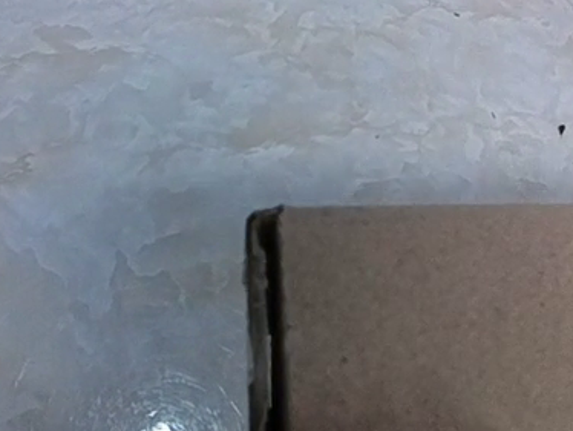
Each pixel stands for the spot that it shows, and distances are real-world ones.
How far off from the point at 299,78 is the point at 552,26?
5.89 inches

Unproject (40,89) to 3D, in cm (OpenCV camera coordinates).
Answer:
(-9.8, -5.1, 19.8)

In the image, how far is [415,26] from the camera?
9.30 inches

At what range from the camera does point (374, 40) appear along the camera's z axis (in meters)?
0.227

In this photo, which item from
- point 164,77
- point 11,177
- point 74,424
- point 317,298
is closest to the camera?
point 317,298

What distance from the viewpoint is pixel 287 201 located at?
181 mm

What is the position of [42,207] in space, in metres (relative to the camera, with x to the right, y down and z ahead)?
(-0.083, -0.003, 0.171)

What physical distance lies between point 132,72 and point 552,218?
0.178m

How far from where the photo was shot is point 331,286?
6.1cm

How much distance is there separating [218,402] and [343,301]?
0.098m

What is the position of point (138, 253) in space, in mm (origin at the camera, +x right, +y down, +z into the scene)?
(-47, 12, 166)

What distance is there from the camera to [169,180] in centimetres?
18.1

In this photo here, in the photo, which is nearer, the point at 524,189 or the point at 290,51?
the point at 524,189

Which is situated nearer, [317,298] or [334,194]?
[317,298]

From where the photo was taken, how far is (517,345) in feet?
0.189

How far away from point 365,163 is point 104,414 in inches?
4.75

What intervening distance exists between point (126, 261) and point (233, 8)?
0.129 meters

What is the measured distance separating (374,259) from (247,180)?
124 millimetres

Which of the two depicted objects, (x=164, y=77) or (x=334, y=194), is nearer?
(x=334, y=194)

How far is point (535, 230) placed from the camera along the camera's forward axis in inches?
2.61

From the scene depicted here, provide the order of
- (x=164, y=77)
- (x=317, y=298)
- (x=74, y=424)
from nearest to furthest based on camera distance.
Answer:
(x=317, y=298), (x=74, y=424), (x=164, y=77)

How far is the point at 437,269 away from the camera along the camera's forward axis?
0.063 metres

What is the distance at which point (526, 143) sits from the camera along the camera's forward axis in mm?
206
